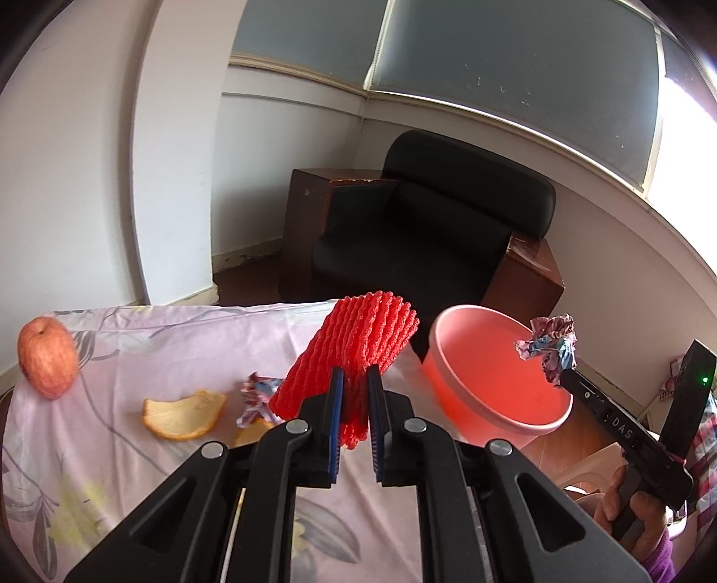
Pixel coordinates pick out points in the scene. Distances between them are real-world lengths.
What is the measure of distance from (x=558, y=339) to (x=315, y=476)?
26.5 centimetres

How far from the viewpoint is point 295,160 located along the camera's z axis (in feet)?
4.064

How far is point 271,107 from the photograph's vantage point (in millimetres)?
943

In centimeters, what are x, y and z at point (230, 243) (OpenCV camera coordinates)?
(-60.9, -29.5, 121.1)

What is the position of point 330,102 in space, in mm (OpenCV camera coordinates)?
(-130, -1028, 1130)

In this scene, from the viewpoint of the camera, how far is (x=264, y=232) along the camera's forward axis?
1.352 m

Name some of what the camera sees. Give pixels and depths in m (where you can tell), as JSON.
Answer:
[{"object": "tablecloth", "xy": [135, 467]}, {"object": "peel", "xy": [184, 415], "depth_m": 0.194}, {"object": "armchair", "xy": [430, 238], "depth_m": 1.112}, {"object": "bin", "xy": [493, 381], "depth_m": 0.408}, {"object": "apple", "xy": [47, 357]}]

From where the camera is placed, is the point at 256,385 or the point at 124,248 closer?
the point at 256,385

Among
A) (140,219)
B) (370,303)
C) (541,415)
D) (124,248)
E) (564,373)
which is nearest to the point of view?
(370,303)

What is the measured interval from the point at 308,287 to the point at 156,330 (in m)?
0.755

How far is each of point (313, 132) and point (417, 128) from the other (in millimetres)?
546

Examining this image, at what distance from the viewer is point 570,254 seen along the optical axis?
39.92 inches

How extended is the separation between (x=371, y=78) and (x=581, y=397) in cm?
176.2

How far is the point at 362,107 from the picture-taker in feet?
4.272

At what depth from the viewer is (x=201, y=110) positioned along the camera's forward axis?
56.7 centimetres

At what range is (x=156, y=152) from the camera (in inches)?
21.26

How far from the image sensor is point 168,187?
63.9cm
